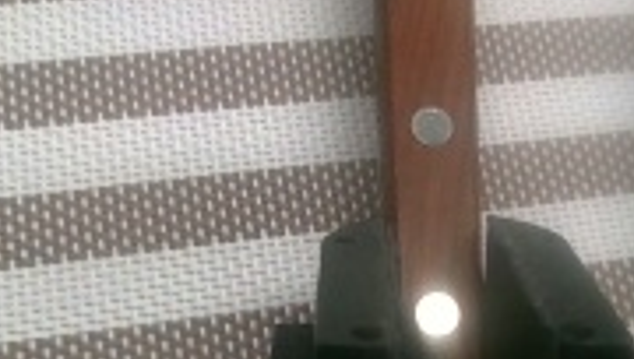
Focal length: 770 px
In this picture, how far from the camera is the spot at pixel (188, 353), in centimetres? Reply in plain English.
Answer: The camera sees the spot at pixel (188, 353) at a depth of 11.4cm.
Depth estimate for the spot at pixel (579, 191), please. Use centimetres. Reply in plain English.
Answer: In camera coordinates, the spot at pixel (579, 191) has a depth of 12.9cm.
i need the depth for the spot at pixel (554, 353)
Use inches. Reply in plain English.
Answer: Along the camera's viewing axis, the spot at pixel (554, 353) is 2.9in out.
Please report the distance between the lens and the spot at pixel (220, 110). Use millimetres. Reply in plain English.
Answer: The spot at pixel (220, 110) is at a depth of 129mm.
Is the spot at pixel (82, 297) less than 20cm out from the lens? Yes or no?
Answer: yes
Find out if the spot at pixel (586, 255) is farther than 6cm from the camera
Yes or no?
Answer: yes
